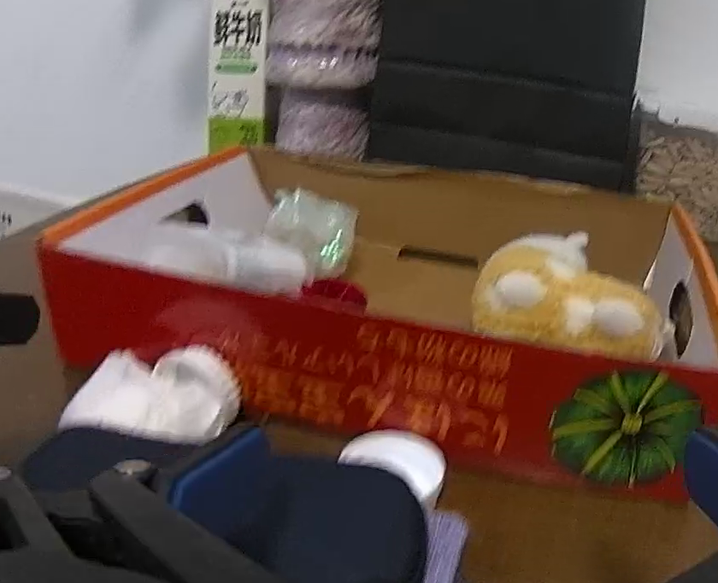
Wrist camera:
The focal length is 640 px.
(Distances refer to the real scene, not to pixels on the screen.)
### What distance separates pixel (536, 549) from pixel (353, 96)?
53.3 centimetres

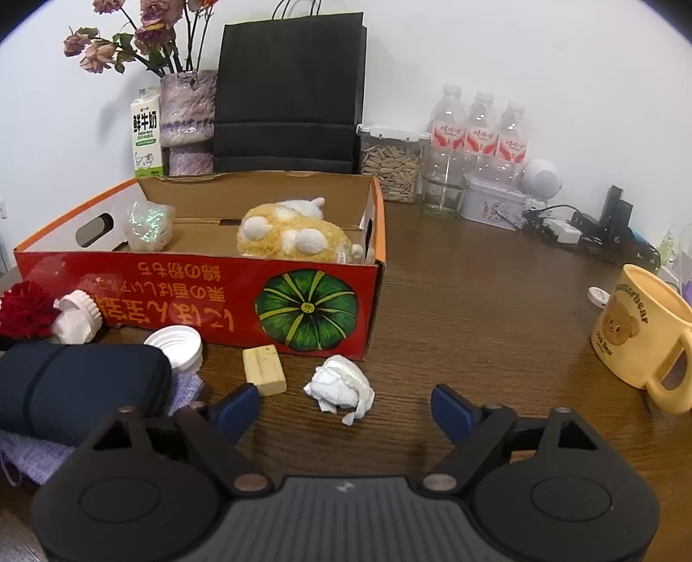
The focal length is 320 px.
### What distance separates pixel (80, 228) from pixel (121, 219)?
7.0 centimetres

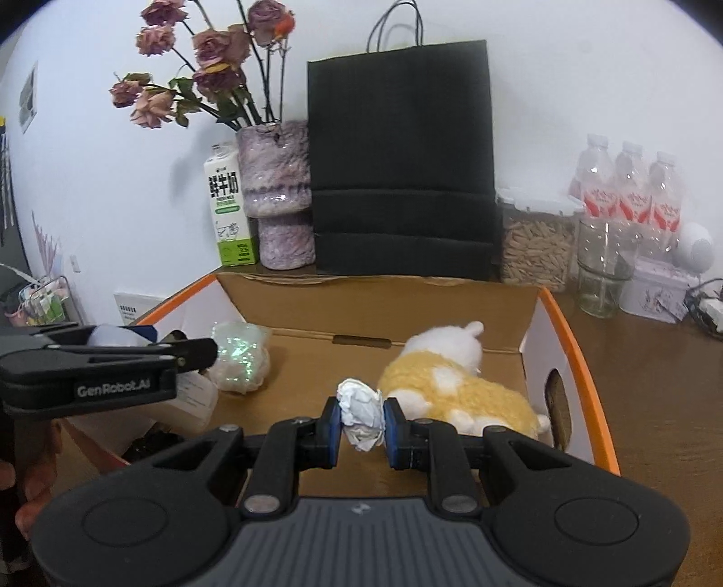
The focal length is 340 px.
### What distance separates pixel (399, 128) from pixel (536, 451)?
40.2 centimetres

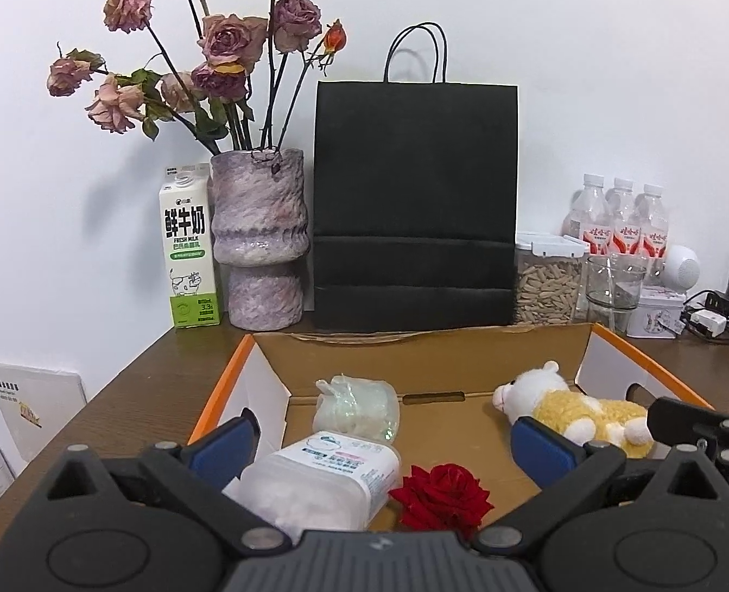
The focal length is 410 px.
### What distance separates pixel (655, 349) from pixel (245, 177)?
58.1 centimetres

